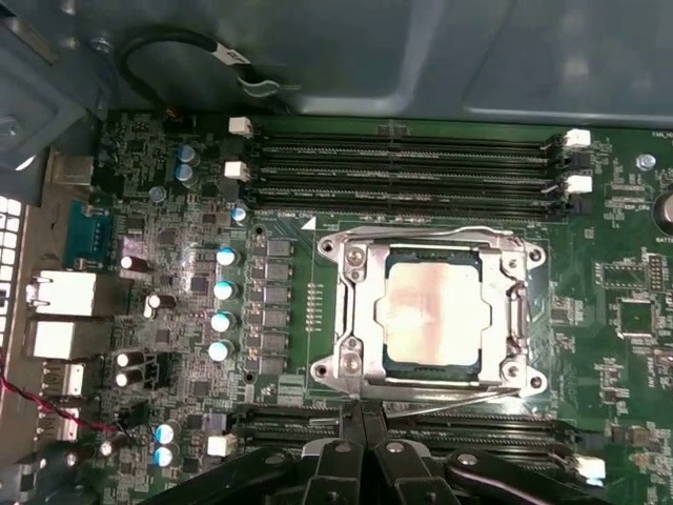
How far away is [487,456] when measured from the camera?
10.9cm

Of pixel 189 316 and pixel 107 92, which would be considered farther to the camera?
pixel 189 316

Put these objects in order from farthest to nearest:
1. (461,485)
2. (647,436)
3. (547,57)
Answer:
(647,436)
(547,57)
(461,485)

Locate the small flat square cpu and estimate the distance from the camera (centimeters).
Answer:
(433, 314), 17.9 centimeters

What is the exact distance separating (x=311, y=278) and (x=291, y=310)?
0.017 metres

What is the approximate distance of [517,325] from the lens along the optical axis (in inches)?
7.08

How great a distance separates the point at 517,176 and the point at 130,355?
0.621 ft

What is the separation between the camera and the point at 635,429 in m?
0.177

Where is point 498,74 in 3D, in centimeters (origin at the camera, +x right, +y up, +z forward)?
(6.4, 7.1, 16.1)

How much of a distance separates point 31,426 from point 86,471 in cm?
3.3

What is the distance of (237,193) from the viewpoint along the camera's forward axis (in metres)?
0.176

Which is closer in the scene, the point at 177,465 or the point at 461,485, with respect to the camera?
the point at 461,485

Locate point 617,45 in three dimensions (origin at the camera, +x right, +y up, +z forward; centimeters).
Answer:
(9.7, 7.2, 14.1)

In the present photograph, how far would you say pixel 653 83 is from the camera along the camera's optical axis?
16.2cm

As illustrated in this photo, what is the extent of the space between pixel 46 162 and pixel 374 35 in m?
0.140

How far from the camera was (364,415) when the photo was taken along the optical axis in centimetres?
14.4

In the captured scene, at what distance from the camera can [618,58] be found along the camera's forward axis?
14.8 cm

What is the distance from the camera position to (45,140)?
14.8 cm

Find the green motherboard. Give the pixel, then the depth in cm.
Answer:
[159,209], 19.5 cm

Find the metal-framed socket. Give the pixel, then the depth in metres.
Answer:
[353, 316], 0.183 metres
